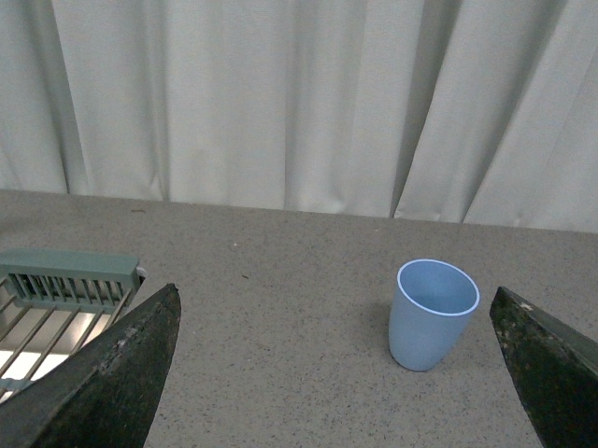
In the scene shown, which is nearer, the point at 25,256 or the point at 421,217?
the point at 25,256

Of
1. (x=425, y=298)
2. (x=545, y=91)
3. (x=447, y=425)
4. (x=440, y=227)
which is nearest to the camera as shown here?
(x=447, y=425)

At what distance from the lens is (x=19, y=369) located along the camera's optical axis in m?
0.410

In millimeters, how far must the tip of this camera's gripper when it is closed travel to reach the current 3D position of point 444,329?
283

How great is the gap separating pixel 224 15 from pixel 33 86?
32.6 centimetres

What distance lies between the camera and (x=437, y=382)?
398 millimetres

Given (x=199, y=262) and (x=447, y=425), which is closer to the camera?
(x=447, y=425)

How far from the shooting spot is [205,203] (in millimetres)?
676

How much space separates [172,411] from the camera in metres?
0.352

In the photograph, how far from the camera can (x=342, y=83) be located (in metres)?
0.549

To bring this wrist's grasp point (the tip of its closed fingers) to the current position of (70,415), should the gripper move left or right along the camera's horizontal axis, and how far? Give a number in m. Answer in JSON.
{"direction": "left", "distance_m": 0.046}

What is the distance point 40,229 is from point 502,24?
740 mm

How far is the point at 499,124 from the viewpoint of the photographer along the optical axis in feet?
1.900

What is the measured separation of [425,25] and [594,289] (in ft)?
1.486

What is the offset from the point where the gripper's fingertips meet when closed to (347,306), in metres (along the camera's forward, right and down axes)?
(0.378, 0.054, 0.078)

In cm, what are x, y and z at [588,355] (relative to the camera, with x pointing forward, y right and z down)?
(7.2, 5.6, 2.4)

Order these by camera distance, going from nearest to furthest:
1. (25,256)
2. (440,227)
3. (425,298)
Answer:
1. (425,298)
2. (25,256)
3. (440,227)

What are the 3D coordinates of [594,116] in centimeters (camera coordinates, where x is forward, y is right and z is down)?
(55.8, 44.7, -17.2)

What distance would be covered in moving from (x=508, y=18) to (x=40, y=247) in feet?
2.415

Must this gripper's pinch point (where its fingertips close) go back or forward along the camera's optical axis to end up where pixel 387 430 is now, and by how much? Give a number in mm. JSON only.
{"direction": "forward", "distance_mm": 248}

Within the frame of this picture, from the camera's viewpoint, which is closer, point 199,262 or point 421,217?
point 199,262

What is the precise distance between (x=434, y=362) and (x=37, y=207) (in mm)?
661

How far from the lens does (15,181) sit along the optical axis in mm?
669

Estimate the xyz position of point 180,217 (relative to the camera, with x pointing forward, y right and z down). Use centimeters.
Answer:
(63.3, -20.0, -2.2)

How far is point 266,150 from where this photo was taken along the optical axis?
60.8 centimetres

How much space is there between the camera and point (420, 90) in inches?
21.91

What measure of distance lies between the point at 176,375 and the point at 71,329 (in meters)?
0.178
